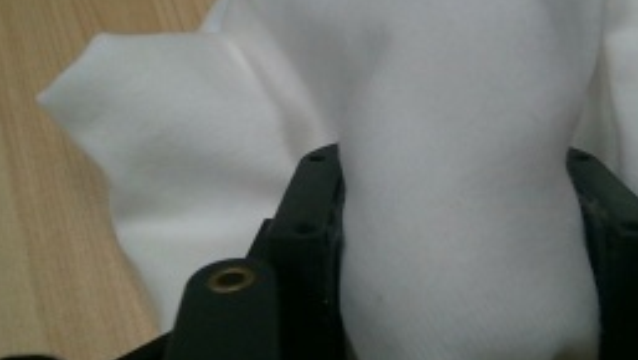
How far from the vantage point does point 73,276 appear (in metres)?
0.130

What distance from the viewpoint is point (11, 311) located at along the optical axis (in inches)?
5.10

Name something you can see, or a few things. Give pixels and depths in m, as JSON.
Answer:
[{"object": "cloth", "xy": [467, 160], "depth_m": 0.067}]

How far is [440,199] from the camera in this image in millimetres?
66

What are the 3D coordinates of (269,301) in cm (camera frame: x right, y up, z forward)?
(-0.5, -1.4, 6.6)

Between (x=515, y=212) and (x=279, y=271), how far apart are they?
31 millimetres

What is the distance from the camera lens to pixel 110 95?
0.109 m

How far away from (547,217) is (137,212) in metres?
0.079

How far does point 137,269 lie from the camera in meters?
0.117

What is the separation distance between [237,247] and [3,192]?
7.2 centimetres

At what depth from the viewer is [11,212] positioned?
14.1cm

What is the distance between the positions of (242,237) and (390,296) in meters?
0.048

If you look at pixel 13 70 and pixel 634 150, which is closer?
pixel 634 150

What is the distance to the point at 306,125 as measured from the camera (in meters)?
0.106

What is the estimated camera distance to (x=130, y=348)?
11.5 cm

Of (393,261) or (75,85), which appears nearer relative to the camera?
(393,261)

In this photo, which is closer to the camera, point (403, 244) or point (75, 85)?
point (403, 244)

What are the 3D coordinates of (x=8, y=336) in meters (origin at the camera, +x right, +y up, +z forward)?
(-0.065, -0.033, 0.127)
